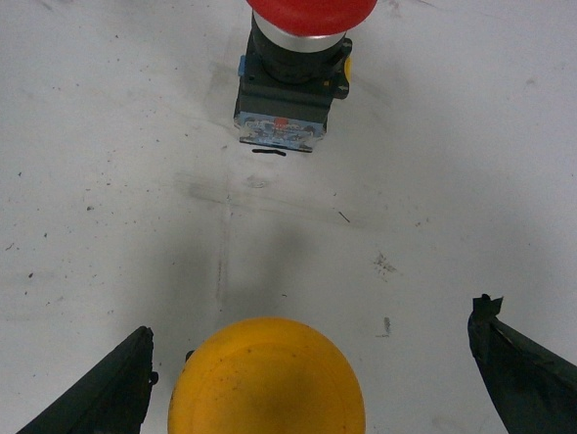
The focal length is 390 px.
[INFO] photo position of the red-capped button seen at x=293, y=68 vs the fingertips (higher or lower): higher
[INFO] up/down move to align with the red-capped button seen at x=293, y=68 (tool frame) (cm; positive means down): -6
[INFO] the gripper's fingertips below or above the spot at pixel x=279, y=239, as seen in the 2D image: below
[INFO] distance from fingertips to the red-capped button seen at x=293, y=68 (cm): 8
